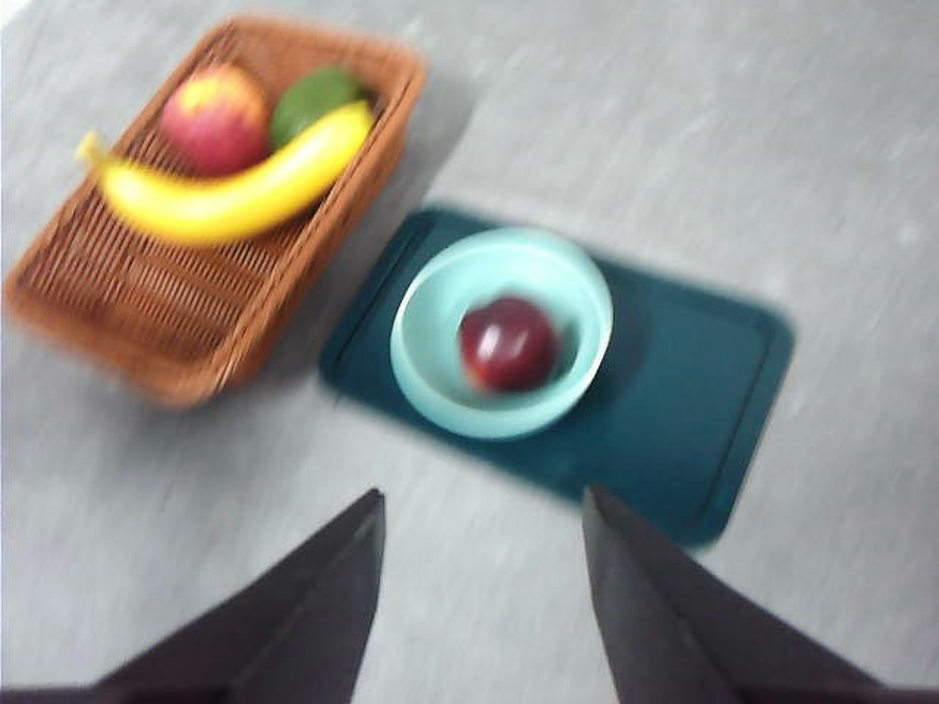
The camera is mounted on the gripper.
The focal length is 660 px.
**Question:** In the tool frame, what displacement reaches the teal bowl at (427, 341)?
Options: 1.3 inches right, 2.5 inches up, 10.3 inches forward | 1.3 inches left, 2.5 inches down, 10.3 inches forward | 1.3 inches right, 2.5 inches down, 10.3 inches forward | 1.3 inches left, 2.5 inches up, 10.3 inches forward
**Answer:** 1.3 inches left, 2.5 inches down, 10.3 inches forward

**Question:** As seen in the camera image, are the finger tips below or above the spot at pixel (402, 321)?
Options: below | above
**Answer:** below

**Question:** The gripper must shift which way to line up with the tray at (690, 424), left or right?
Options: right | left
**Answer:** right

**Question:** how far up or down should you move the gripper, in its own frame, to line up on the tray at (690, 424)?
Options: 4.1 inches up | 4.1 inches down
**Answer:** 4.1 inches down

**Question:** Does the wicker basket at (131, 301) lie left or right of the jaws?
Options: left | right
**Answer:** left

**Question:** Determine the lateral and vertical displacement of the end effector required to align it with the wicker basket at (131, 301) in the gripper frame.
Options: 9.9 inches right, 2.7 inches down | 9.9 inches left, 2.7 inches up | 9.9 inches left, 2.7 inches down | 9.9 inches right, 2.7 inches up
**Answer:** 9.9 inches left, 2.7 inches down

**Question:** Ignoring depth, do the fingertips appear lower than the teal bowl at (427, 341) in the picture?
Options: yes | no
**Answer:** yes

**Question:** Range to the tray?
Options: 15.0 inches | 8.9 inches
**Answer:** 15.0 inches

